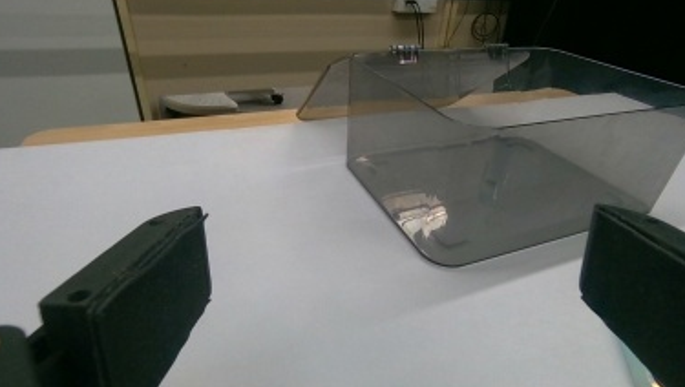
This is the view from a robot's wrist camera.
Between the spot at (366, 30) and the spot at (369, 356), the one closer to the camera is the spot at (369, 356).
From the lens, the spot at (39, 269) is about twenty-four centimetres away.
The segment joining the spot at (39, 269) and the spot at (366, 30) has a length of one hundred forty-four centimetres.
